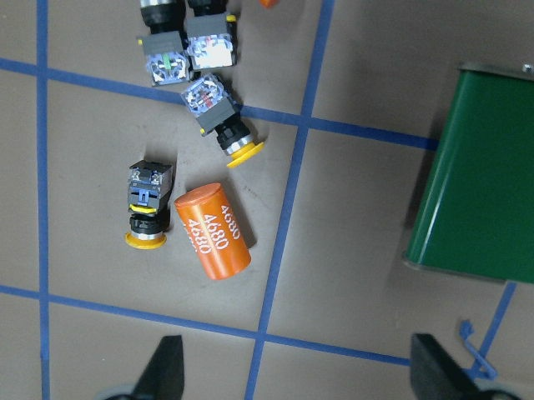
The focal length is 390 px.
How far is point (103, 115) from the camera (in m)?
0.355
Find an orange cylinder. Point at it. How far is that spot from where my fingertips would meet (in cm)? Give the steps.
Where the fingertips would meet: pixel (299, 340), depth ~ 16.0 cm
Orange cylinder: pixel (204, 210), depth ~ 33.6 cm
Ahead = object depth - fingertip depth = 33.6 - 16.0 = 17.6 cm
Right of the fingertips ~ -6.9 cm
Down from the fingertips ~ -4.9 cm
Distance = sqrt(ahead**2 + right**2 + down**2) = sqrt(17.6**2 + (-6.9)**2 + (-4.9)**2) = 19.5 cm
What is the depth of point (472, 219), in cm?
29.8
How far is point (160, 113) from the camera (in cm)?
35.3
